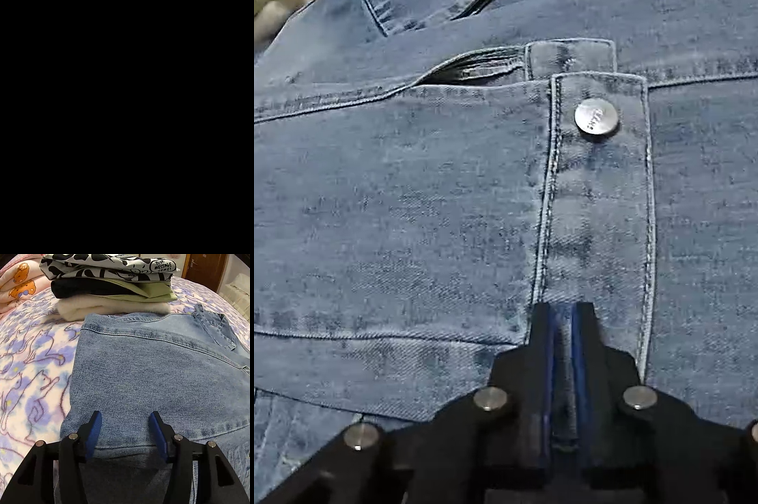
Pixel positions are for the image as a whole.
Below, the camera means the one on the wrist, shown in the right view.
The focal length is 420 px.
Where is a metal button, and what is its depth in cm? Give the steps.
Location: (596, 119)
Edges: (575, 125), (617, 110)
Apparent size = sqrt((617 - 575)^2 + (125 - 110)^2) = 45 px
Real size: about 1.7 cm
Depth = focal length * real size / apparent size = 420 * 1.7 / 45 = 15.9 cm
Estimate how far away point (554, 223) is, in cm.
14.3
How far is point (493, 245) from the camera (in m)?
0.144
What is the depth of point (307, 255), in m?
0.160
